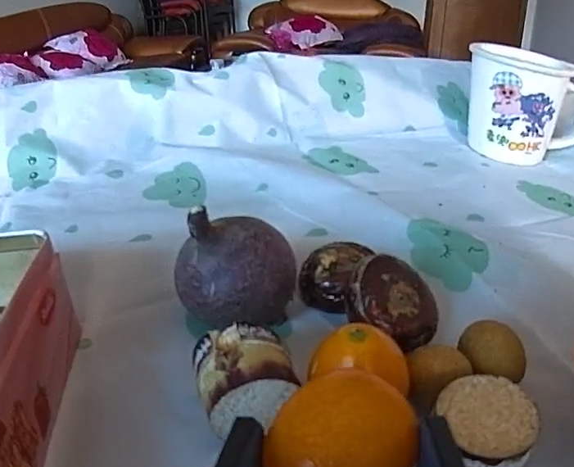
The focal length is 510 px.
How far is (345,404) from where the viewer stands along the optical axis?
0.351 feet

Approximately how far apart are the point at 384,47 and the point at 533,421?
355.1 cm

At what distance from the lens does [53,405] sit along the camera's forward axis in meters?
0.165

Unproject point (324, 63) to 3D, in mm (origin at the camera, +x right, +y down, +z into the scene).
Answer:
(33, -165, 465)

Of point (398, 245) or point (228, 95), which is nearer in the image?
point (398, 245)

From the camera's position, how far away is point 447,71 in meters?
0.506

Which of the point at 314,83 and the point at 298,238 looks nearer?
the point at 298,238

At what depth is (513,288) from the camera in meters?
0.227

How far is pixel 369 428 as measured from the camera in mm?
103

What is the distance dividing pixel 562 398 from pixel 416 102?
1.179 ft

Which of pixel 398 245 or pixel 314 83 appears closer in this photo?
pixel 398 245

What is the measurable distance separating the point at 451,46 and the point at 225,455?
453.6cm

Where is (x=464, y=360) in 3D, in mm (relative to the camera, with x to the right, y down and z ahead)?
(62, 44, 164)

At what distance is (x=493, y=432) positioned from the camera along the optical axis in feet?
0.416

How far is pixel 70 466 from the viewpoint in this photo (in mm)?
146

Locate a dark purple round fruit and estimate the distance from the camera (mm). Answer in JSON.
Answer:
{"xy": [236, 275], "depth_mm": 187}

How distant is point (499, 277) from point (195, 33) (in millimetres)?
4107

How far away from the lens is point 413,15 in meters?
3.981
